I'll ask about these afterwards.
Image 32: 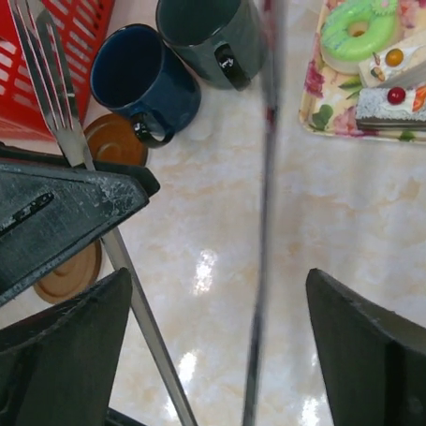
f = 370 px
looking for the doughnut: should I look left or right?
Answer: right
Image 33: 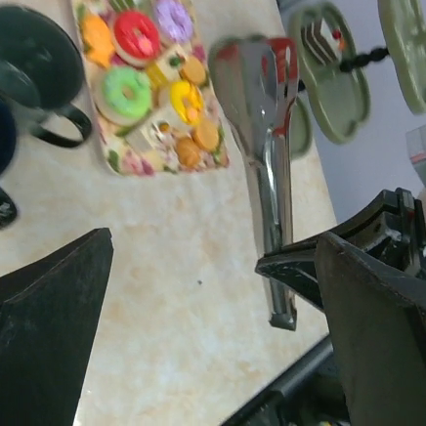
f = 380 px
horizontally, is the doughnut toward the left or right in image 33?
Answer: left
